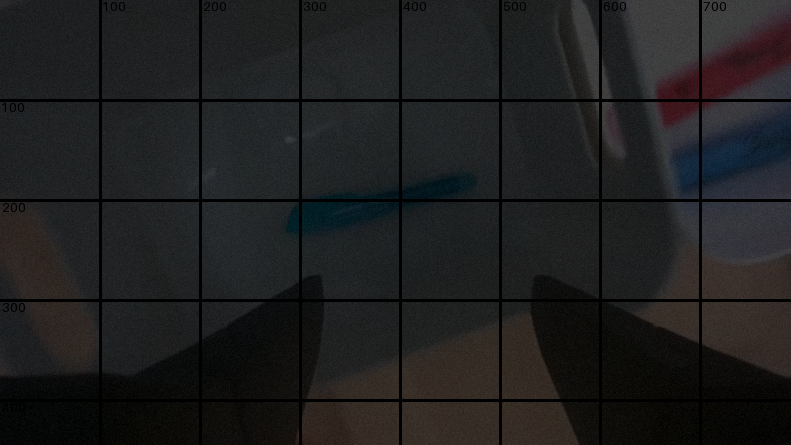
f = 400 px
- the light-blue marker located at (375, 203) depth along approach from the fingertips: 0.081 m
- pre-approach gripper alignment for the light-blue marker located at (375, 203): 0.019 m left, 0.000 m up
